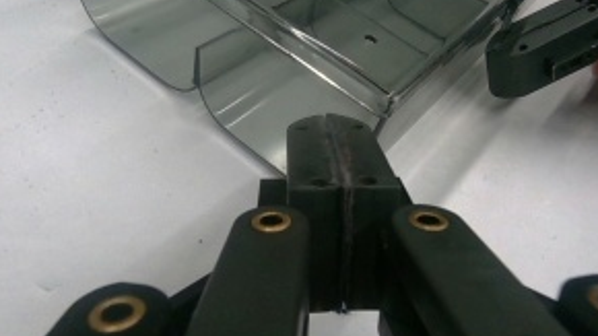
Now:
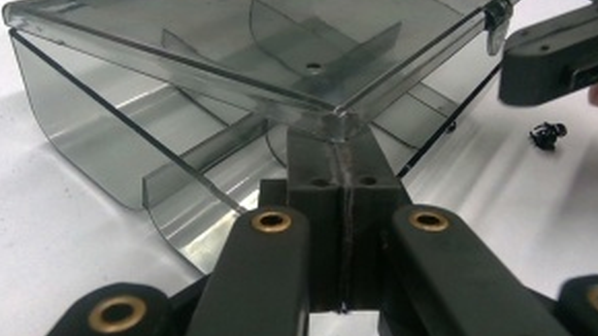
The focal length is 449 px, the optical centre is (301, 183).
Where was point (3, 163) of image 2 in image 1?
[49, 44]
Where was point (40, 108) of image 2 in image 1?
out of view
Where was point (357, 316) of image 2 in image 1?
hidden
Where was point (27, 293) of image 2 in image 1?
[82, 160]
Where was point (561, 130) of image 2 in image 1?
out of view
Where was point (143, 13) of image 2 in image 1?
out of view
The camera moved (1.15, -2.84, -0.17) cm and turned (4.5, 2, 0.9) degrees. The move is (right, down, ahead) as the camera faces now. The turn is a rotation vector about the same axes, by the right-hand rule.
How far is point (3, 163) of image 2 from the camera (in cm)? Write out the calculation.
In image 1: (49, 44)
Lens distortion: small
With the camera's turn undone = (49, 44) rotated by (-4.5, -2, -0.9) degrees = (32, 83)
Parallax in y = 83 - 163 = -80 px
Pixels from centre = 83 - 183 = -100 px
Depth = (focal length * move down - pixels from centre * move ahead) / parallax = (449 * (-2.84) - (-100) * (-0.17)) / (-80) = (-1275.16 - 17) / (-80) = -1292.16 / (-80) = 16.2 cm
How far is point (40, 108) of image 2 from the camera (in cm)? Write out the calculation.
In image 1: out of view, so can't triangulate
Depth by eye: about 15.6 cm
